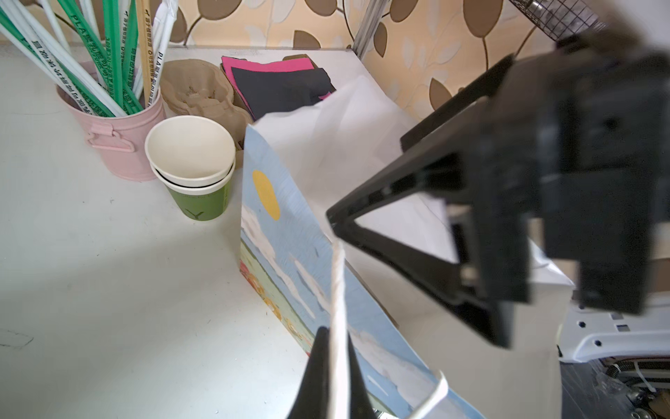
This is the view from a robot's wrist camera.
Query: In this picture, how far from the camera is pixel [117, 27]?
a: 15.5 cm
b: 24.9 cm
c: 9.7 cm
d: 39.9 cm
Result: b
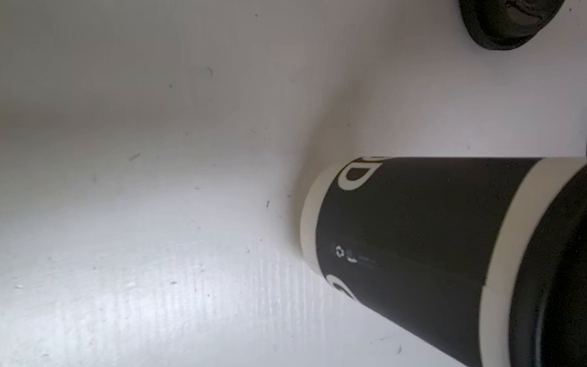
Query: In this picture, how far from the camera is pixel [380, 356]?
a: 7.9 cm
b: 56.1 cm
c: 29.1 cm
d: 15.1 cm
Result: c
